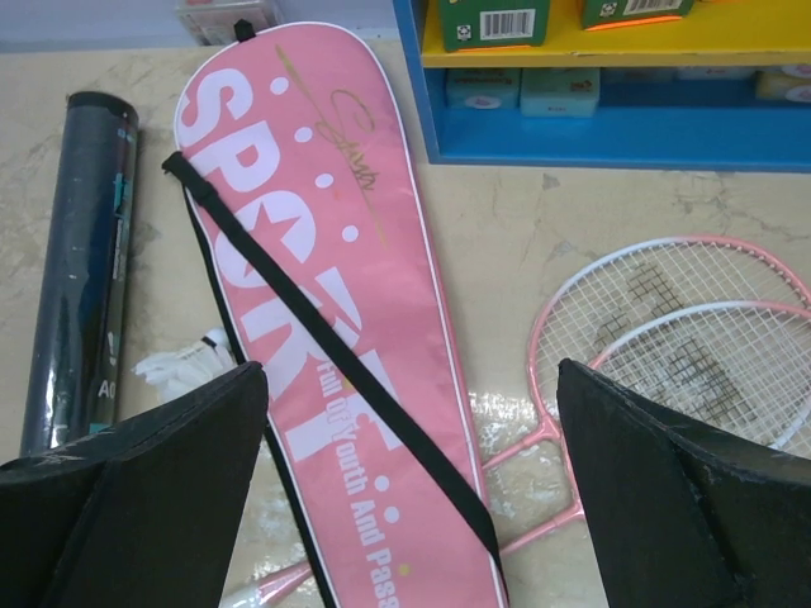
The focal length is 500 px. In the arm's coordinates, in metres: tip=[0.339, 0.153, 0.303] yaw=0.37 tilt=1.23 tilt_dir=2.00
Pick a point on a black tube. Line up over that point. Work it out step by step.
Black tube: pixel (74, 361)
Going straight down, the gripper lands at: (469, 446)
Error right in the picture ≈ -0.341 m
Error up in the picture ≈ 0.073 m
Picture right, in the arm's axes = (cos(yaw), sin(yaw)) = (cos(0.37), sin(0.37)) = (0.932, 0.362)
Picture up, in the arm's axes = (-sin(yaw), cos(yaw)) = (-0.362, 0.932)
Move = error right × picture right + error up × picture up = -0.341 × (0.932, 0.362) + 0.073 × (-0.362, 0.932) = (-0.344, -0.055) m
New position = tip + move = (0.339, 0.153) + (-0.344, -0.055) = (-0.005, 0.098) m
Length of the move = √((-0.344)² + (-0.055)²) = 0.348 m
Already lined up (within 0.02 m)? 0.348 ≥ 0.02, so no
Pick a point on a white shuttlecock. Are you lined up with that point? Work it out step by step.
White shuttlecock: pixel (179, 373)
Going straight down, the gripper lands at: (469, 446)
Error right in the picture ≈ -0.239 m
Error up in the picture ≈ 0.061 m
Picture right, in the arm's axes = (cos(yaw), sin(yaw)) = (cos(0.37), sin(0.37)) = (0.932, 0.362)
Picture up, in the arm's axes = (-sin(yaw), cos(yaw)) = (-0.362, 0.932)
Move = error right × picture right + error up × picture up = -0.239 × (0.932, 0.362) + 0.061 × (-0.362, 0.932) = (-0.245, -0.030) m
New position = tip + move = (0.339, 0.153) + (-0.245, -0.030) = (0.094, 0.123) m
Length of the move = √((-0.245)² + (-0.030)²) = 0.247 m
Lined up (within 0.02 m)? 0.247 ≥ 0.02, so no
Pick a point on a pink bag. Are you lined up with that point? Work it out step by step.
Pink bag: pixel (288, 123)
Going straight down, the gripper lands at: (469, 446)
Error right in the picture ≈ -0.172 m
Error up in the picture ≈ 0.322 m
Picture right, in the arm's axes = (cos(yaw), sin(yaw)) = (cos(0.37), sin(0.37)) = (0.932, 0.362)
Picture up, in the arm's axes = (-sin(yaw), cos(yaw)) = (-0.362, 0.932)
Move = error right × picture right + error up × picture up = -0.172 × (0.932, 0.362) + 0.322 × (-0.362, 0.932) = (-0.277, 0.238) m
New position = tip + move = (0.339, 0.153) + (-0.277, 0.238) = (0.062, 0.391) m
Length of the move = √((-0.277)² + 0.238²) = 0.365 m
Lined up (within 0.02 m)? 0.365 ≥ 0.02, so no
